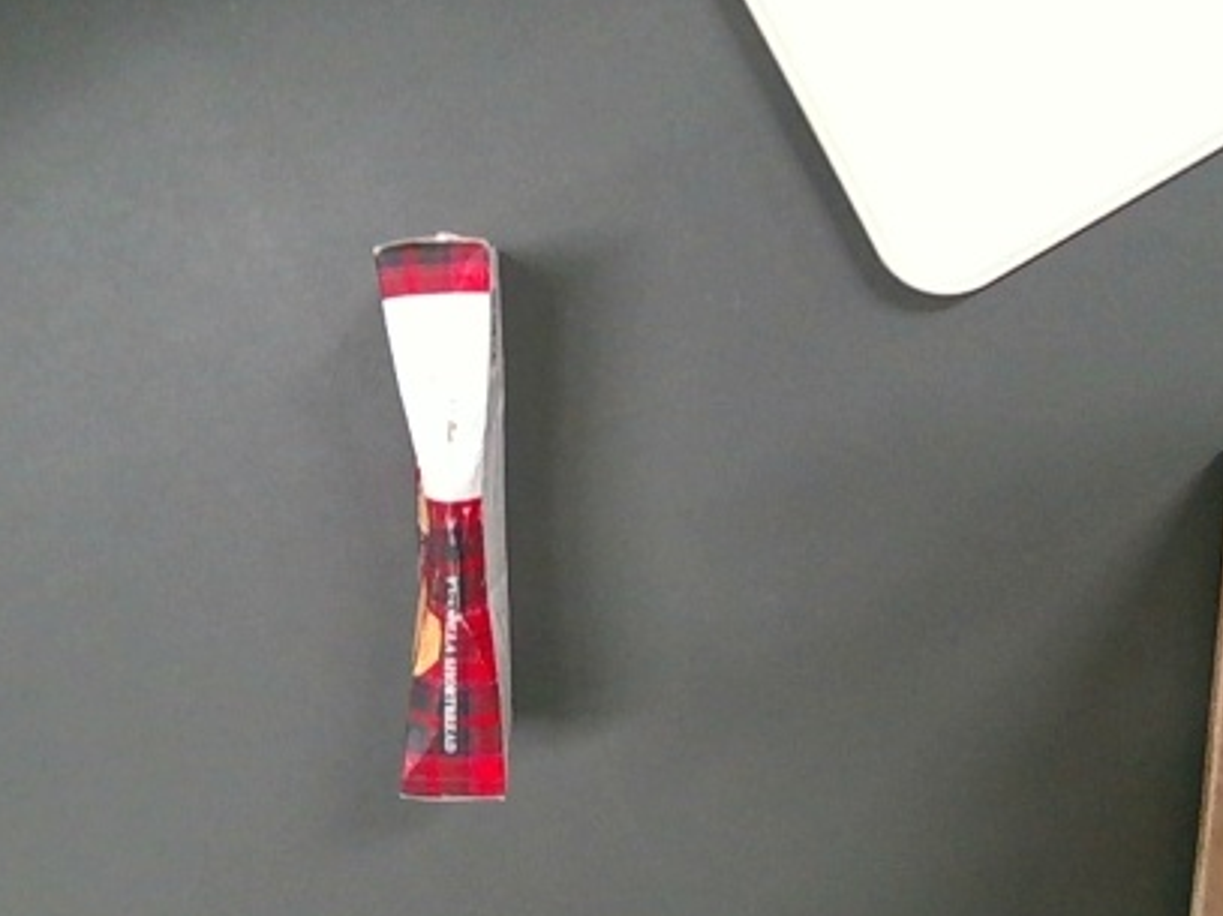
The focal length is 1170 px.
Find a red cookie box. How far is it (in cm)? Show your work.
Location: (446, 566)
Endpoints: (435, 238), (464, 799)
Span in pixels = sqrt((464 - 435)**2 + (799 - 238)**2) = 562 px
Physical span ~ 21.0 cm
Distance = focal length * physical span / span in pixels = 1170 * 21.0 / 562 = 43.7 cm
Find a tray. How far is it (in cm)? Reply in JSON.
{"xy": [1107, 25], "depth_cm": 47.7}
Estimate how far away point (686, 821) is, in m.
0.57
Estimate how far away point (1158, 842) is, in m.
0.56
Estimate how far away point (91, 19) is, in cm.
48.7
